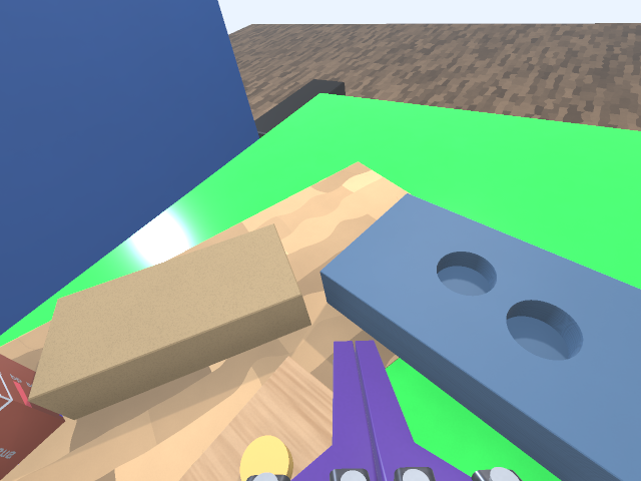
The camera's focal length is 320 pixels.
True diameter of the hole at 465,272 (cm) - 3.7 cm
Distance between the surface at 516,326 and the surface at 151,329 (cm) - 23.9 cm
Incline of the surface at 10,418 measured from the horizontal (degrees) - 90 degrees
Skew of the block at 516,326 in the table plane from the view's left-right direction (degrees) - 45 degrees
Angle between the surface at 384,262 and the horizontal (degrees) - 0 degrees
